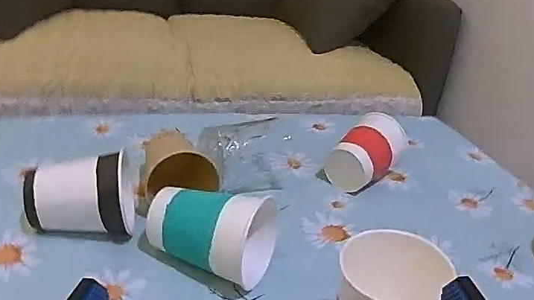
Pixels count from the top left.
- Counting objects from the left edge of the photo, would the black-banded cup near 79,196 be counted before the red-banded cup near 366,151?
Options: no | yes
- yes
- If a printer prints this photo starting from its top edge, which of the brown cup near 179,166 or the teal-banded cup near 213,234 gets printed first?
Options: the teal-banded cup | the brown cup
- the brown cup
- Which side of the red-banded cup near 366,151 would I tap, left or right as seen in the image, to move it farther from the black-banded cup near 79,196?
Options: right | left
- left
- Suppose the image is mirrored so that its top and bottom trade places. Is the brown cup near 179,166 then on the right or left side?
Options: left | right
- left
- Relative to the red-banded cup near 366,151, does the teal-banded cup near 213,234 belong to the foreground or the background of the shot?
Options: the foreground | the background
- the foreground
